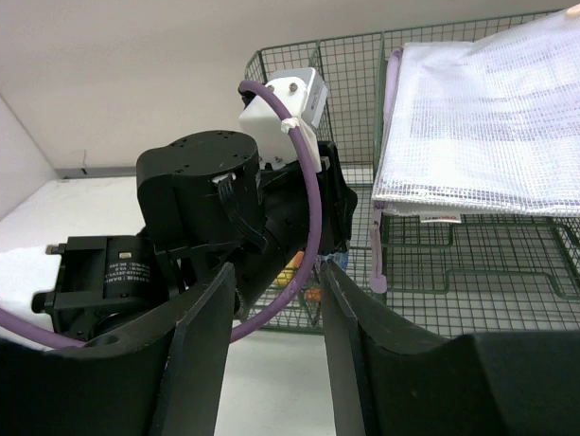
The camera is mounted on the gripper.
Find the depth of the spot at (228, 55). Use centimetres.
66.8cm
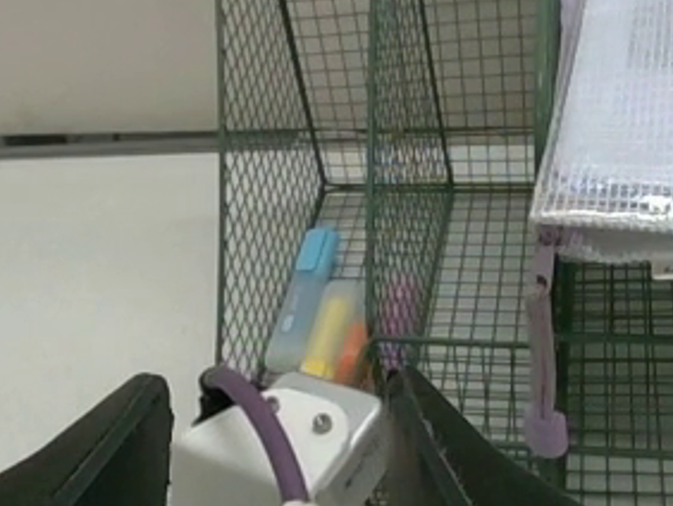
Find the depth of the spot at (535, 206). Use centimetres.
26.3cm
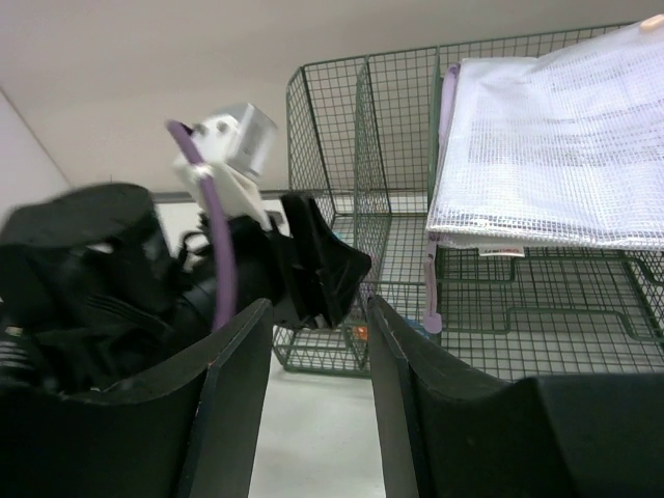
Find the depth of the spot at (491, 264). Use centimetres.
53.9cm
